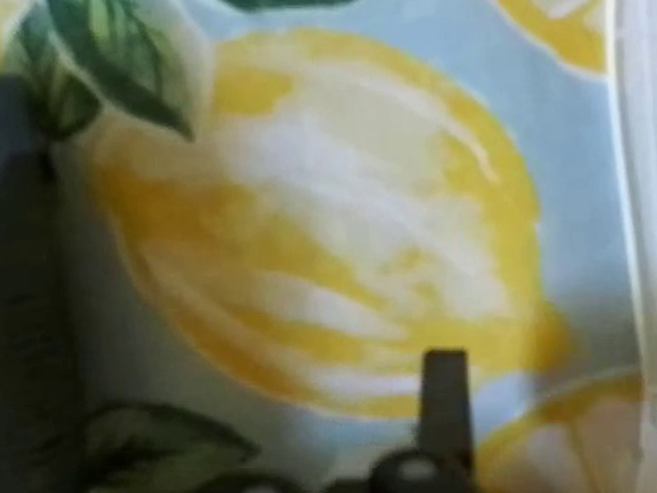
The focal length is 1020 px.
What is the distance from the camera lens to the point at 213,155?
7.07 inches

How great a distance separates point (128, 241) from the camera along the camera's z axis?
189mm

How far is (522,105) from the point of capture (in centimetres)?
16.2

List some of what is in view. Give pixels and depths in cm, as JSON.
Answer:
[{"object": "white plastic knife", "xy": [656, 138], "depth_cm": 15.6}]

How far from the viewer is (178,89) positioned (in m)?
0.18

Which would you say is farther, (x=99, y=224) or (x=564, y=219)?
(x=99, y=224)

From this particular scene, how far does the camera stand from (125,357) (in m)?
0.19

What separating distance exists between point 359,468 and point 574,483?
3.9cm

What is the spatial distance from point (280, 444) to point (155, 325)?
0.03 meters

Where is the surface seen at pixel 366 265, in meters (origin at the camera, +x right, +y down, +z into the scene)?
(0.007, 0.003, 0.176)

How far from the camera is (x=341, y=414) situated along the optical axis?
184 millimetres

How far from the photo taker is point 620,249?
16.2 centimetres

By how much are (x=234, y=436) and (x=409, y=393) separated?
3.5 centimetres

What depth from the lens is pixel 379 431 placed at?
18.3 cm

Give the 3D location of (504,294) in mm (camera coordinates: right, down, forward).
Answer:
(30, 8, 170)

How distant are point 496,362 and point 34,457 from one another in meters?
0.08

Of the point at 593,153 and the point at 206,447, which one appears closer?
the point at 593,153
